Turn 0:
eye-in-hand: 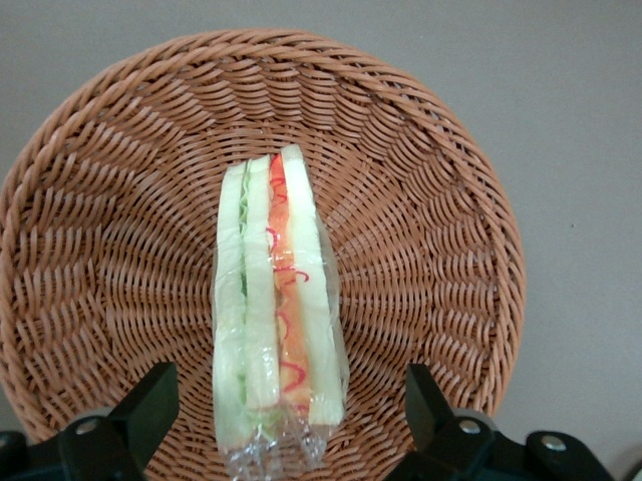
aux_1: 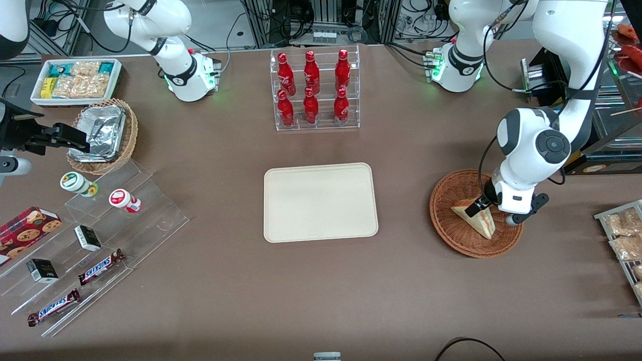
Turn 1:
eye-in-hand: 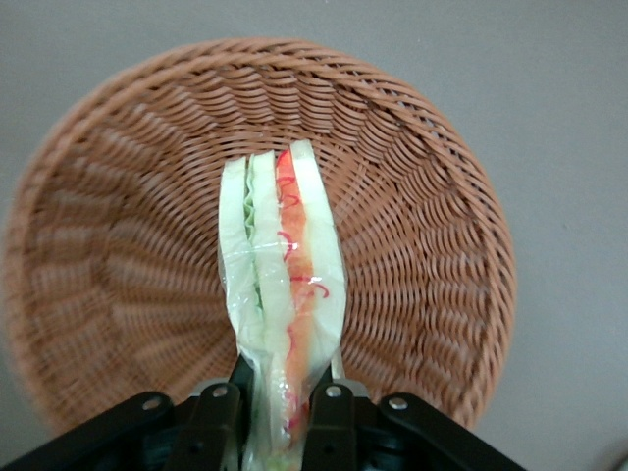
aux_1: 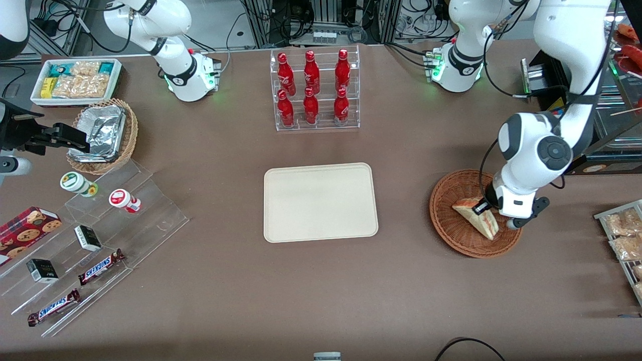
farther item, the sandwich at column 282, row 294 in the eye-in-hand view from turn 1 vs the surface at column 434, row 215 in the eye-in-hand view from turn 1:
The surface at column 434, row 215 in the eye-in-hand view from turn 1
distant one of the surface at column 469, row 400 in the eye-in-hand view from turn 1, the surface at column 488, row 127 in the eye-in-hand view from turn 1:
The surface at column 488, row 127 in the eye-in-hand view from turn 1
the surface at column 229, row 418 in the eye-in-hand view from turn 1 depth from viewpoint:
10.4 cm
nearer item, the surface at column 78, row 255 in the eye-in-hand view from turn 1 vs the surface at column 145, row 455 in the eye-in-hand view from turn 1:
The surface at column 145, row 455 in the eye-in-hand view from turn 1
